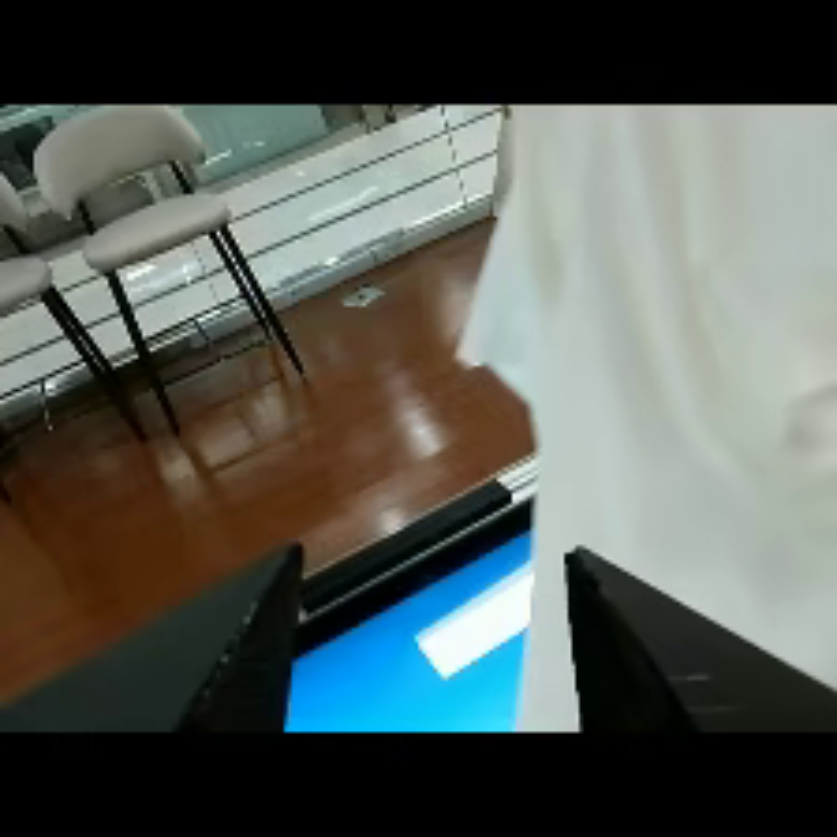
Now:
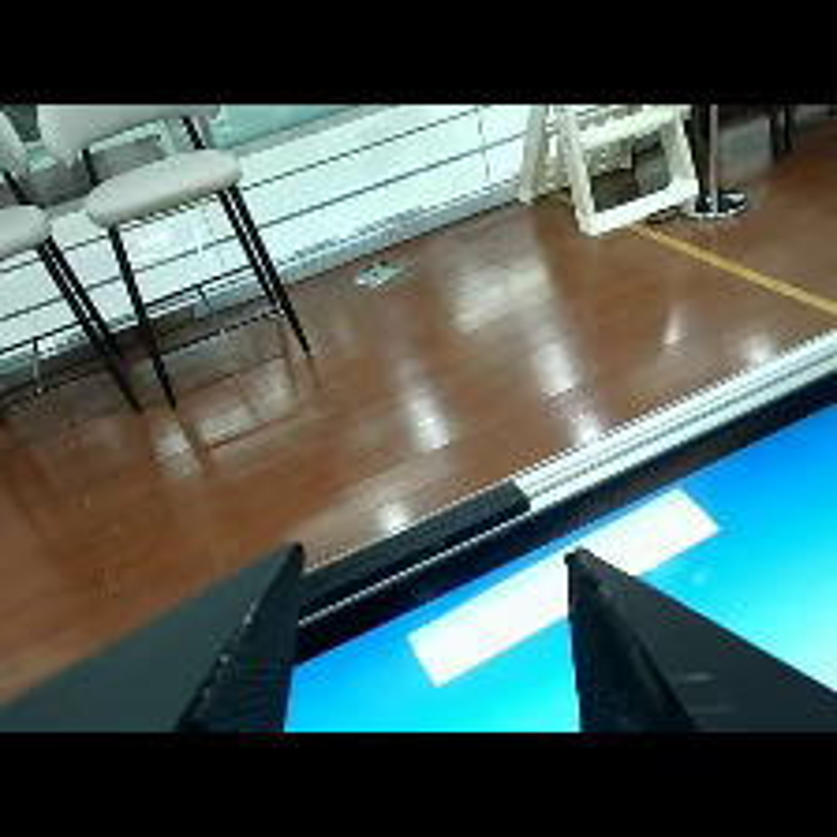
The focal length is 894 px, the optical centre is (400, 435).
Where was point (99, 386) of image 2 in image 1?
[105, 420]
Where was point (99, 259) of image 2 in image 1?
[96, 297]
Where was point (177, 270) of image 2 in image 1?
[173, 304]
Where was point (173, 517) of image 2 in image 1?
[185, 538]
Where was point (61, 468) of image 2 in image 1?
[75, 499]
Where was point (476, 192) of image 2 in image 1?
[454, 211]
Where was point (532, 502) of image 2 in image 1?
[513, 496]
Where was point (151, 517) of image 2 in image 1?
[164, 539]
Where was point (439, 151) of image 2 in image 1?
[415, 173]
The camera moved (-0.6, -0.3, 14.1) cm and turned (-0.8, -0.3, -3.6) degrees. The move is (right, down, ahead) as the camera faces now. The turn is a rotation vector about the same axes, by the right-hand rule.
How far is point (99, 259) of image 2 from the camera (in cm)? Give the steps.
In image 1: (96, 297)
Lens distortion: small
With the camera's turn undone = (96, 297) rotated by (0.8, 0.3, 3.6) degrees = (110, 266)
Parallax in x = 110 - 99 = 11 px
Pixels from centre = 110 - 400 = -290 px
Depth = (focal length * move right - pixels from centre * move ahead) / parallax = (894 * (-0.6) - (-290) * 14.1) / 11 = (-536.4 - (-4089)) / 11 = 3552.6 / 11 = 323.0 cm
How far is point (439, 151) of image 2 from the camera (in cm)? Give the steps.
In image 1: (415, 173)
Lens distortion: small
With the camera's turn undone = (415, 173) rotated by (0.8, 0.3, 3.6) degrees = (437, 161)
Parallax in y = 161 - 151 = 10 px
Pixels from centre = 161 - 435 = -274 px
Depth = (focal length * move down - pixels from centre * move ahead) / parallax = (894 * (-0.3) - (-274) * 14.1) / 10 = (-268.2 - (-3863.4)) / 10 = 3595.2 / 10 = 359.5 cm
